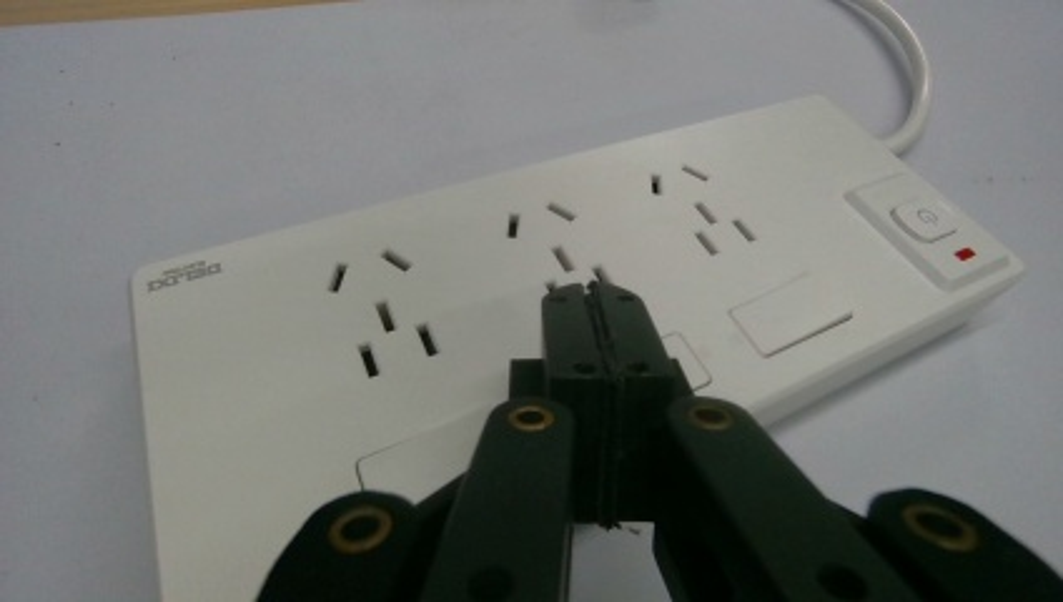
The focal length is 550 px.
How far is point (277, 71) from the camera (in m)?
0.206
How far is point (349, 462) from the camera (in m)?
0.101
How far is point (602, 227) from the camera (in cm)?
14.2
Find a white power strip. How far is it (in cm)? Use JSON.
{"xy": [334, 332], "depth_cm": 11.6}
